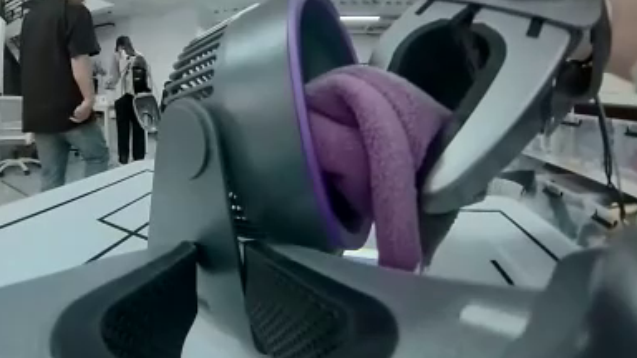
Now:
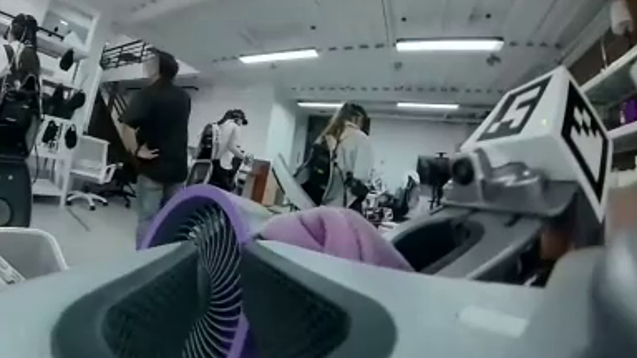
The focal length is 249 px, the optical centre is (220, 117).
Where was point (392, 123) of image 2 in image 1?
hidden
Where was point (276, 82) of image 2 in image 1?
[196, 4]
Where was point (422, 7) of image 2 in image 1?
out of view
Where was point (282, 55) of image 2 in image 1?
out of view
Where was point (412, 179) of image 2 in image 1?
hidden
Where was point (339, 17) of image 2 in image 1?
out of view
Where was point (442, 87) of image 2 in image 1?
out of view
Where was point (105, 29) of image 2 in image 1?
out of view
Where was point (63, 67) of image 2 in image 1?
out of view
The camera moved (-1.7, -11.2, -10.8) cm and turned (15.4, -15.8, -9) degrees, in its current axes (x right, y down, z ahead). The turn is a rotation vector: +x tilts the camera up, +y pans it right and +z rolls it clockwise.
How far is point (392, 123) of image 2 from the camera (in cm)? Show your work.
In image 1: hidden, so can't triangulate
Estimated depth ≈ 518.2 cm
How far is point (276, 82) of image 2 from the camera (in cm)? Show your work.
In image 1: (196, 4)
Lens distortion: small
Corrected for the turn = (196, 4) rotated by (-15.4, 15.8, 9) degrees = (276, 79)
Shift in y = 79 − 82 = -3 px, too small to triangulate
Estimated depth ≈ 509.7 cm
